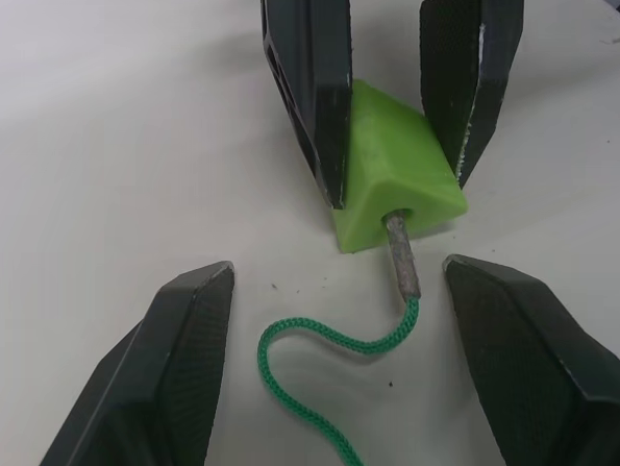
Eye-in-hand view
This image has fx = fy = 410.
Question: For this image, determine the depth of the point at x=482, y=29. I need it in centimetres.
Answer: Relative to the camera, the point at x=482, y=29 sits at a depth of 7.9 cm.

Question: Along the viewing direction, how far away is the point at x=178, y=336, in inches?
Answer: The camera sees the point at x=178, y=336 at a depth of 2.5 in.

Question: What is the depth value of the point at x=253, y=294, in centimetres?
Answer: The point at x=253, y=294 appears at a camera distance of 10.0 cm.

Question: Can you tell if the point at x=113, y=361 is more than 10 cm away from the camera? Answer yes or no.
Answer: no

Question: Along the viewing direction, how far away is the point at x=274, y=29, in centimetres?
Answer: The point at x=274, y=29 lies at roughly 7.9 cm from the camera.

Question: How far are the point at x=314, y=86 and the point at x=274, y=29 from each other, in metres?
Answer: The 3D distance between the point at x=314, y=86 and the point at x=274, y=29 comes to 0.015 m.

